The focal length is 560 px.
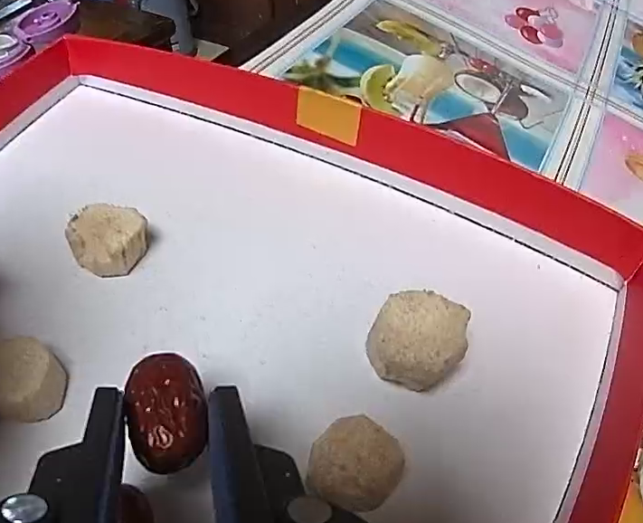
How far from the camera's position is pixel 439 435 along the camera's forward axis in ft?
0.475

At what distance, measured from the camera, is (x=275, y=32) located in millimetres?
287

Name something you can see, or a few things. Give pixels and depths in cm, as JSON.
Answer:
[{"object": "dark red date", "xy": [165, 426], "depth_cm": 10.7}]

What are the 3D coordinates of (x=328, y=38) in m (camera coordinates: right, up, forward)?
(0.008, 0.113, 0.271)

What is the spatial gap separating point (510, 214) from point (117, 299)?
0.437 feet

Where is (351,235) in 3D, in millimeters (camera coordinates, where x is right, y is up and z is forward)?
(10, 8, 186)

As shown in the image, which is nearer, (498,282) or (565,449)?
(565,449)

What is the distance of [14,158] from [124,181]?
0.056 m

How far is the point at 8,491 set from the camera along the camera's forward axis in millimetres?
123

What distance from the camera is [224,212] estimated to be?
0.624ft

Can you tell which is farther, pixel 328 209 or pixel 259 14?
pixel 259 14

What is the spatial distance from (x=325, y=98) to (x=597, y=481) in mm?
147

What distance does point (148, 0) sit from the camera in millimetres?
1387

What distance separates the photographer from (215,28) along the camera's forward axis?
5.252 feet

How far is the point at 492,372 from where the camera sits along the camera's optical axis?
15.8 cm

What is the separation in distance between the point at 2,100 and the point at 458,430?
0.712ft

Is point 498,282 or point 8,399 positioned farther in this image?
point 498,282

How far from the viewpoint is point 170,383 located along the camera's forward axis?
0.115 metres
